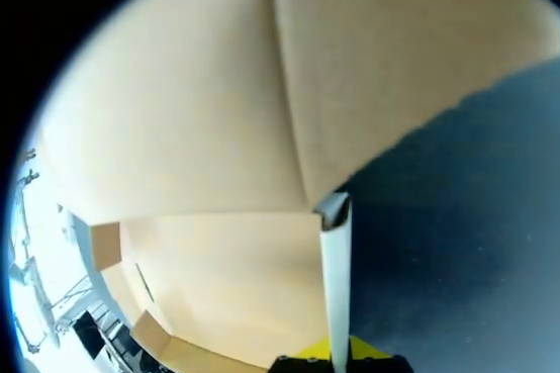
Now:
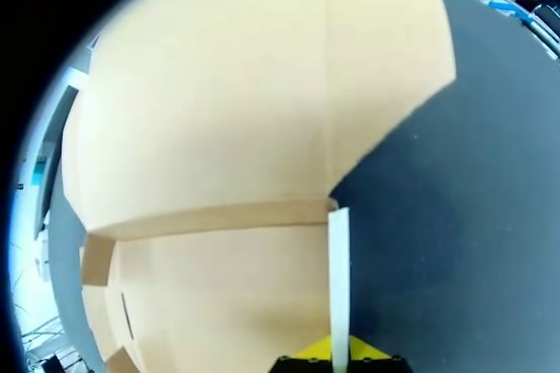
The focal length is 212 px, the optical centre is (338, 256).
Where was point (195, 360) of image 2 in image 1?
[206, 323]
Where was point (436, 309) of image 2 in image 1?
[425, 311]
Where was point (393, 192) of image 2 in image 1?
[391, 183]
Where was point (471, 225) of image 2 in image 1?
[484, 230]
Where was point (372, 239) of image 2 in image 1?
[361, 234]
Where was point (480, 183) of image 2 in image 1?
[508, 180]
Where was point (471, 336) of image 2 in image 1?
[460, 339]
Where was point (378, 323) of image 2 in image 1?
[363, 315]
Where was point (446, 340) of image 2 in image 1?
[431, 339]
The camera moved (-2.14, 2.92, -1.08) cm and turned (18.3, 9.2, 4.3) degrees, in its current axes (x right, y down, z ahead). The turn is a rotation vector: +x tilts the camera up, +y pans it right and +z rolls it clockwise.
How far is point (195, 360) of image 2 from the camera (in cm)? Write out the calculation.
In image 1: (206, 323)
Lens distortion: too large to triangulate
Depth ~ 10.6 cm
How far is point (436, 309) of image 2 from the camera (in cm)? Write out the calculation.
In image 1: (425, 311)
Lens distortion: too large to triangulate
Depth ~ 10.8 cm
